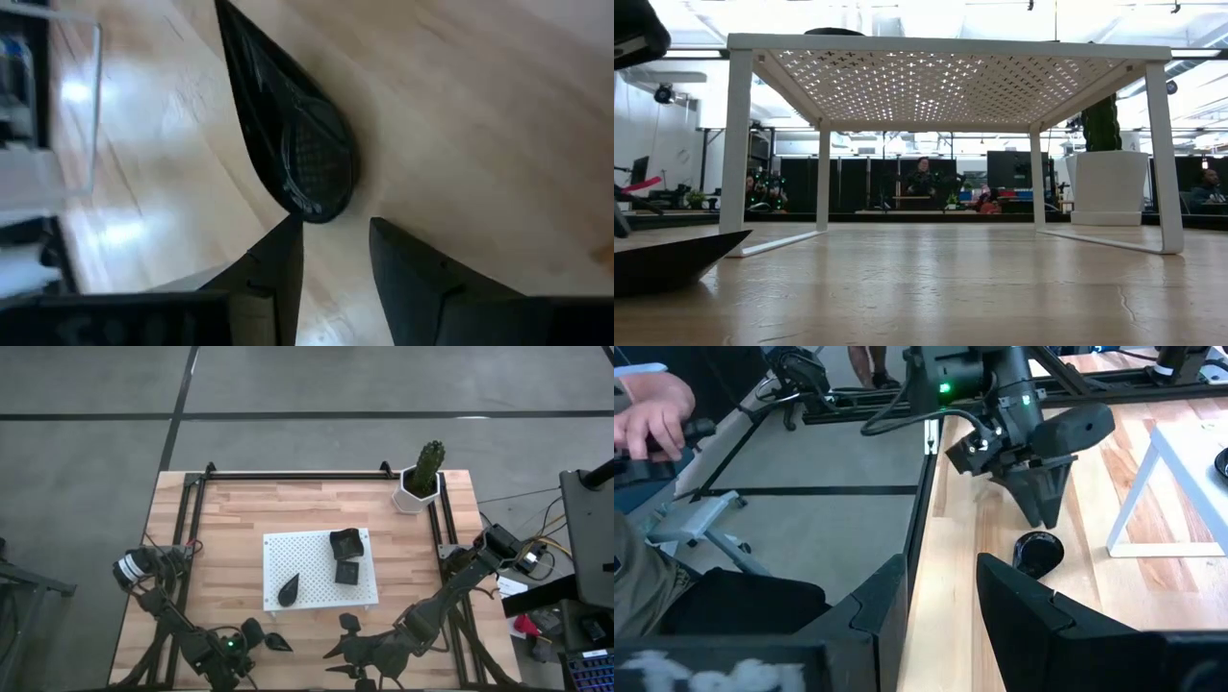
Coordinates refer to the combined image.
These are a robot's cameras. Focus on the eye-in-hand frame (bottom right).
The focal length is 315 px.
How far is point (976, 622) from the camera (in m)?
0.303
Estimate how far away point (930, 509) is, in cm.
41.1
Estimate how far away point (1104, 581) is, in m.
0.308
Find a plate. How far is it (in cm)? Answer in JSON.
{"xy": [1038, 551], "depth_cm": 32.5}
